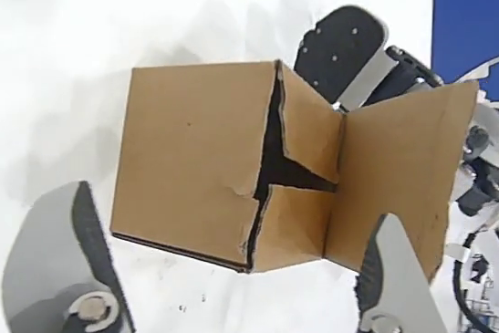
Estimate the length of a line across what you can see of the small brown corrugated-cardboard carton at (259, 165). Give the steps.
Real size ≈ 14.3 cm
Endpoints: (121, 150), (451, 188)
Size in the image = sqrt((451 - 121)^2 + (188 - 150)^2) = 332 px
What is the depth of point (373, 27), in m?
0.234
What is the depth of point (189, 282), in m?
0.272
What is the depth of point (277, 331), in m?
0.390
